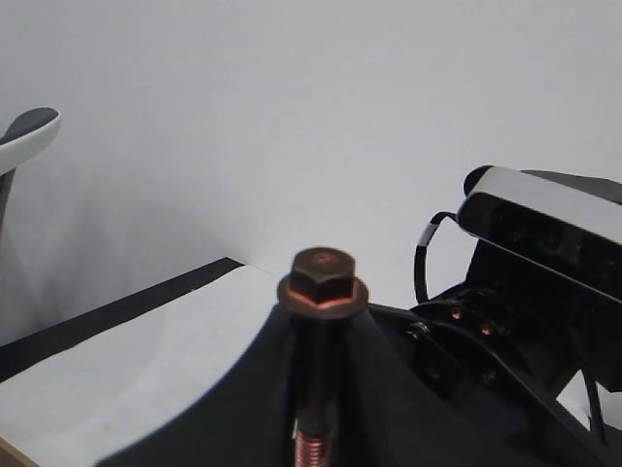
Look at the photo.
**Quick one: pixel (229, 325) or pixel (115, 159), which is farther out from the camera? Answer in a sentence.**
As for pixel (115, 159) and pixel (229, 325), the farther away is pixel (115, 159).

**pixel (461, 149) or pixel (248, 97) nearer to camera
Answer in a sentence.**
Comparing pixel (461, 149) with pixel (248, 97), the nearer to the camera is pixel (461, 149).

**Camera distance of pixel (320, 111)? Answer in a sentence.**
The camera sees pixel (320, 111) at a depth of 76.6 centimetres.

